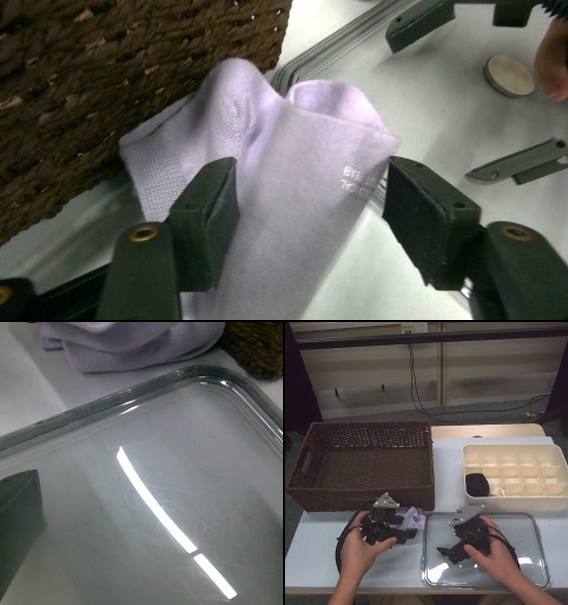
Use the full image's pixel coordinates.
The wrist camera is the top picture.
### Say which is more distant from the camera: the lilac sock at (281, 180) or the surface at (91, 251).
surface at (91, 251)

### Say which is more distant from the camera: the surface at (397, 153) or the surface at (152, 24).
surface at (397, 153)

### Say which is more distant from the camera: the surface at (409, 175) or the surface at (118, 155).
surface at (118, 155)

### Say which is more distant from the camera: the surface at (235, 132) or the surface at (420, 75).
surface at (420, 75)

